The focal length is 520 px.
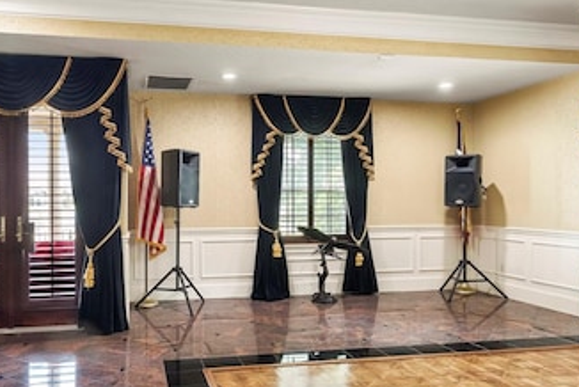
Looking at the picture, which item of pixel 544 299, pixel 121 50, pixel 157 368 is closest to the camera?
pixel 157 368

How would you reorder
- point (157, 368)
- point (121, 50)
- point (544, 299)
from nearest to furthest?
point (157, 368) → point (121, 50) → point (544, 299)

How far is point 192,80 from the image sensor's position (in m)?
5.68

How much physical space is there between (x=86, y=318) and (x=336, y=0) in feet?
12.0

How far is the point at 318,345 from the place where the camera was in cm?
453

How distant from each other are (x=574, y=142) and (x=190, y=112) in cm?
422

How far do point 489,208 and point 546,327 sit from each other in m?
2.17

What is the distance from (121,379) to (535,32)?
484cm

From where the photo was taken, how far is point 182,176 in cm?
555

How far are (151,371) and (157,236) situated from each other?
2.23 m

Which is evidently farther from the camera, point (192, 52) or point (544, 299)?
point (544, 299)

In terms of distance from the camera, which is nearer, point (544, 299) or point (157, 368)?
point (157, 368)

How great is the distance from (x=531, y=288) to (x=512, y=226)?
2.54 ft

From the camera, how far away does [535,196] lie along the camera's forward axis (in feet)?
20.9

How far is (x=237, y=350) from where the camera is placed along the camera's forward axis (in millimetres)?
4280

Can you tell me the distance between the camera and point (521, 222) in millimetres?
6602

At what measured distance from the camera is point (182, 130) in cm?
636

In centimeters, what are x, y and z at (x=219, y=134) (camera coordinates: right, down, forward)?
(-90, -75, 650)

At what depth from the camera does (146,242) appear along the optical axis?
577 centimetres

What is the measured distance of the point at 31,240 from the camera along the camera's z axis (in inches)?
186

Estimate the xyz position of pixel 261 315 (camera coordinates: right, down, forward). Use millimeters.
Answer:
(-316, 1299, 5608)

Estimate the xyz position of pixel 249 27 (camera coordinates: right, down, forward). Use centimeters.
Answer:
(-36, -144, 455)

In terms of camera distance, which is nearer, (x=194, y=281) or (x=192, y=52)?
(x=192, y=52)
